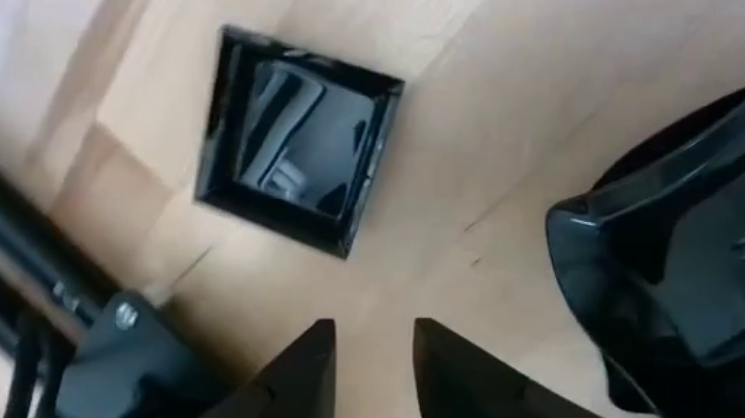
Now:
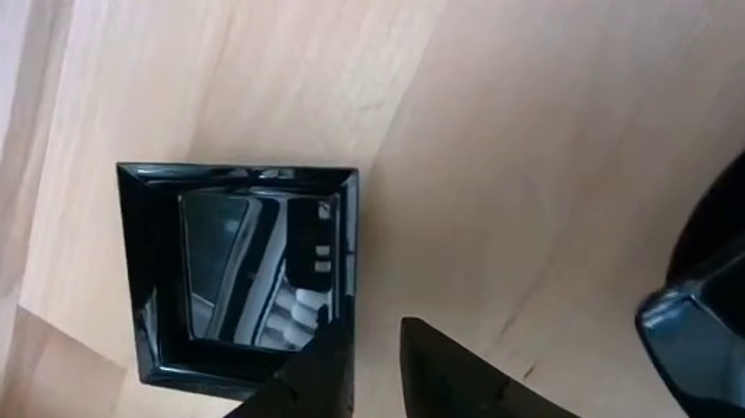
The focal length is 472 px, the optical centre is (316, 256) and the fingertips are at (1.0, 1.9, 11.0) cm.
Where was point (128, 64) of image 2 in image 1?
out of view
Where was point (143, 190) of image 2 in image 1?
[236, 50]
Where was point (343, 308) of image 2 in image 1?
[361, 184]
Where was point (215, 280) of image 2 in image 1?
[260, 136]
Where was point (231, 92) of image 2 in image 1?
out of view
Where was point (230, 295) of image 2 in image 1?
[279, 152]
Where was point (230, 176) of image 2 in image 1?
[303, 59]
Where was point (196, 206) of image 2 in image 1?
[268, 75]
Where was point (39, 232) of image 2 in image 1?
[131, 59]
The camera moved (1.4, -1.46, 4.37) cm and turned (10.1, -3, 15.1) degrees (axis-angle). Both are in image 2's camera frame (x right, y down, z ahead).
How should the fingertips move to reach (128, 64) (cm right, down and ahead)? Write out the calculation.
In image 1: out of view, so can't triangulate
Depth by eye ~ 13.0 cm
Right of the camera = (x - centre x) * depth / focal length = (128 - 316) * 13.0 / 472 = -5.2 cm
Down from the camera = (y - centre y) * depth / focal length = (64 - 256) * 13.0 / 472 = -5.3 cm
From the fingertips = (right, down, depth) - fingertips = (-5.2, -5.3, 13.0) - (1.0, 1.9, 11.0) = (-6.2, -7.2, 2.0) cm
Between the fingers? no
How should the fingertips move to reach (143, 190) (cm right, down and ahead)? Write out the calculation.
In image 1: (236, 50)
Lens distortion: small
Without the rotation = (236, 50) rotated by (-10.1, 3, -15.1) degrees = (228, 166)
Shift in x = 228 - 143 = 85 px
Pixels from centre = 228 - 316 = -88 px
Depth = (focal length * move right - pixels from centre * move ahead) / shift = (472 * 1.4 - (-88) * 4.37) / 85 = (660.8 - (-384.56)) / 85 = 1045.36 / 85 = 12.3 cm
Right of the camera = (x - centre x) * depth / focal length = (143 - 316) * 12.3 / 472 = -4.5 cm
Down from the camera = (y - centre y) * depth / focal length = (190 - 256) * 12.3 / 472 = -1.7 cm
From the fingertips = (right, down, depth) - fingertips = (-4.5, -1.7, 12.3) - (1.0, 1.9, 11.0) = (-5.5, -3.6, 1.3) cm
Between the fingers? no
